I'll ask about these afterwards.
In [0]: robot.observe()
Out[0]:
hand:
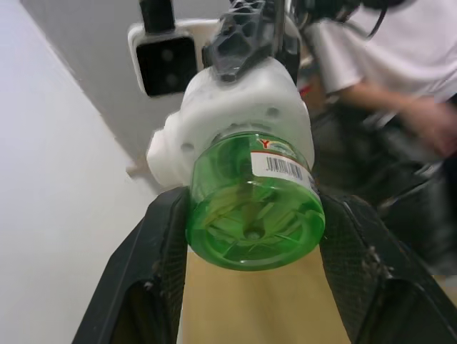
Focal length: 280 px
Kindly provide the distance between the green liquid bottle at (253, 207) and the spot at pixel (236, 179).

Around 1.0 centimeters.

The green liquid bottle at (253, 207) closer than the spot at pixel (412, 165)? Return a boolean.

True

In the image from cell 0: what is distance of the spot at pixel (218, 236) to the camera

Around 8.5 centimeters.

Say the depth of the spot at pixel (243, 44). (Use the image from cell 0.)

Around 10.5 centimeters.

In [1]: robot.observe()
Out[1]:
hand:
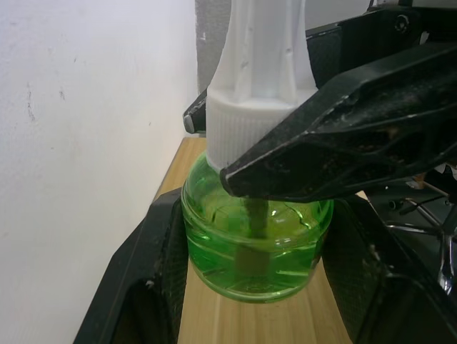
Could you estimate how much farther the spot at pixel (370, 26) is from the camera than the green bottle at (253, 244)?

Around 2.6 centimeters.

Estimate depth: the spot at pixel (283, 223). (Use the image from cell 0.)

Around 8.3 centimeters.

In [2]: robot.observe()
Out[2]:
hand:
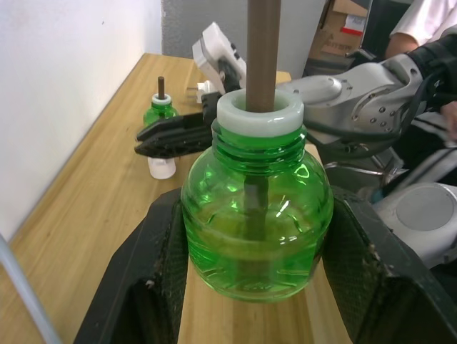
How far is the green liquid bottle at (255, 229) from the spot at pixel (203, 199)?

Around 1.5 centimeters.

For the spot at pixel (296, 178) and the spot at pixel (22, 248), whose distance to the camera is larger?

The spot at pixel (22, 248).

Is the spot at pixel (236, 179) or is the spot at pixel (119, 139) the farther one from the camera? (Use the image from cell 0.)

The spot at pixel (119, 139).

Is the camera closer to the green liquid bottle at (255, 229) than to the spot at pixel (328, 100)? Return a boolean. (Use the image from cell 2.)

True

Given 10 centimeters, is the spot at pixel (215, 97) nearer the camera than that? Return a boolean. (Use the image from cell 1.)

True

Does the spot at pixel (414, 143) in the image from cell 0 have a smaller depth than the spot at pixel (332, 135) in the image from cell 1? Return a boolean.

False

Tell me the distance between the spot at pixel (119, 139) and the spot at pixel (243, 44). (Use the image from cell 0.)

Around 62.8 centimeters.

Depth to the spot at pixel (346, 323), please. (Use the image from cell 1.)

Around 7.0 centimeters.

